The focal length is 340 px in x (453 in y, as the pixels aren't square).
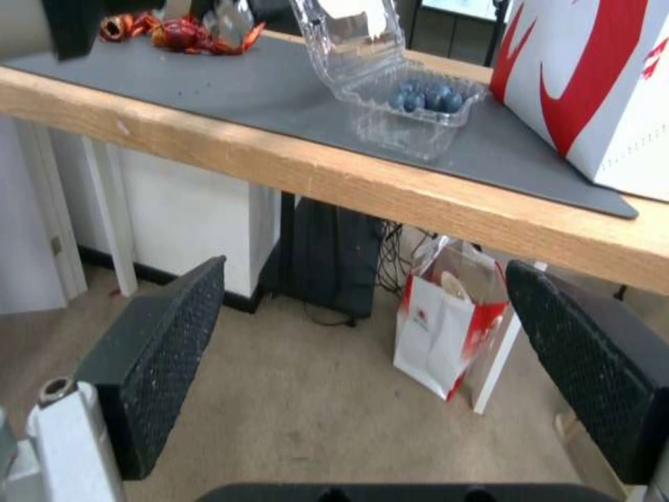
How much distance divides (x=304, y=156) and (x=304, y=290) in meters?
1.108

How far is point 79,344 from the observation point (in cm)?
112.2

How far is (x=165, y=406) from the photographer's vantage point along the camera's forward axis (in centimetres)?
8.2

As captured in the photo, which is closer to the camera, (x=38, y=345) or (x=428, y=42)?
(x=38, y=345)

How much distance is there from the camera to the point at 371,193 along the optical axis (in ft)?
0.822

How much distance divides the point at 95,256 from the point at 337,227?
3.264 ft

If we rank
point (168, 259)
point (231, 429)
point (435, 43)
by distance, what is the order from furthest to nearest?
point (435, 43) → point (168, 259) → point (231, 429)

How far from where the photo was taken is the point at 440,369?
1.128 meters

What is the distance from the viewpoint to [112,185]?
115.2 centimetres

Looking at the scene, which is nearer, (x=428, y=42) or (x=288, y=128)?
(x=288, y=128)

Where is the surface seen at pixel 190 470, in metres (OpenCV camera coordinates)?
(-0.392, 0.437, 0.912)

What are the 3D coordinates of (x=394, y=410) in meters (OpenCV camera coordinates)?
(0.199, 0.389, 1.131)

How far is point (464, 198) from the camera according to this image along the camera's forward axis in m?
0.247

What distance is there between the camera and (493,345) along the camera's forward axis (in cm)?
107.5

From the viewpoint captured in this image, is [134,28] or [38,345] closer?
[134,28]

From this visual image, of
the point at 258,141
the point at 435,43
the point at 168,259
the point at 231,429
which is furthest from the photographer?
the point at 435,43

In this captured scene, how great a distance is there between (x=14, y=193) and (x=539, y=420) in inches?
71.19

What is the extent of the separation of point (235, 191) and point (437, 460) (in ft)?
2.985

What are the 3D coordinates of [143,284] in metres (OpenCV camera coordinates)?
(-0.769, 0.086, 1.348)

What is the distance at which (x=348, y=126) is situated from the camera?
31.8cm

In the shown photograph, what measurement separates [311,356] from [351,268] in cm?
33.7

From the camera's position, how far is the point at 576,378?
0.089 metres

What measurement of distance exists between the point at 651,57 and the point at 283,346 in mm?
1133
